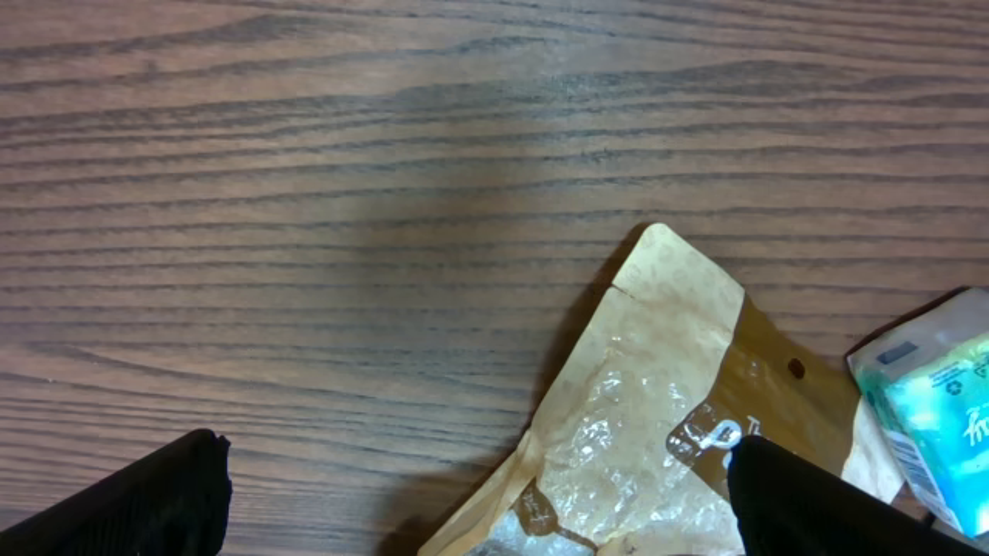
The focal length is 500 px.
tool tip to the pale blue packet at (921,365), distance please around 15.9cm
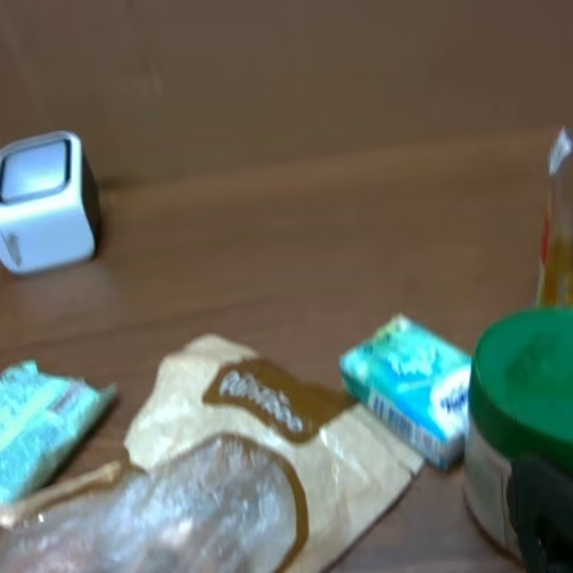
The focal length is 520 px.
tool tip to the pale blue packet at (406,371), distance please around 18.8cm
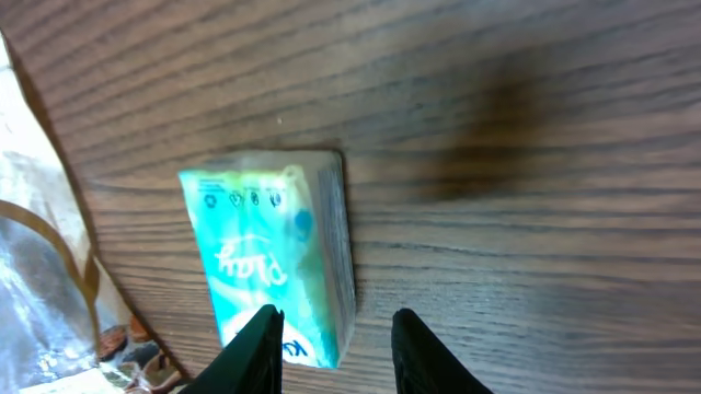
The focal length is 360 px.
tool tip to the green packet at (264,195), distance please around 4.4cm
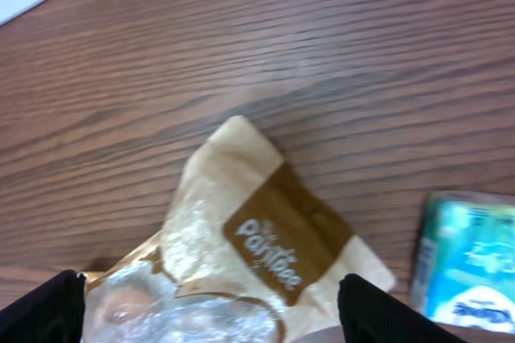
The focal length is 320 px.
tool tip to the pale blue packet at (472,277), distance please around 15.5cm
